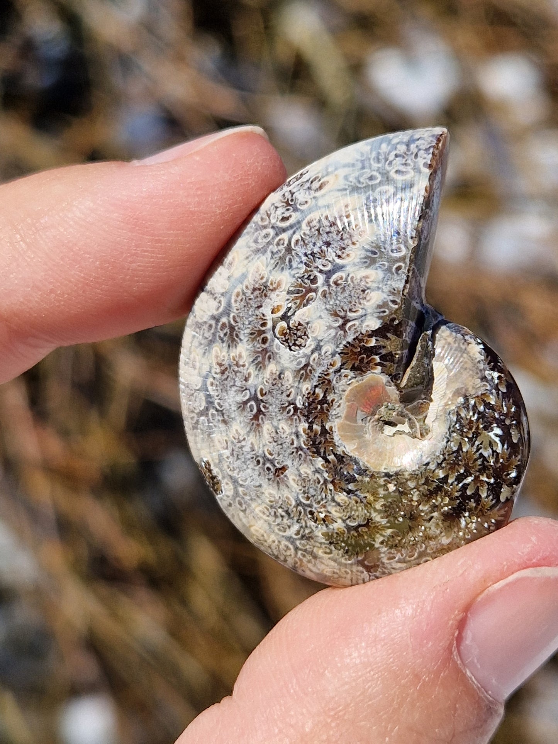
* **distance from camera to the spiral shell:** 8.3cm
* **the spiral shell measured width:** 2.7cm
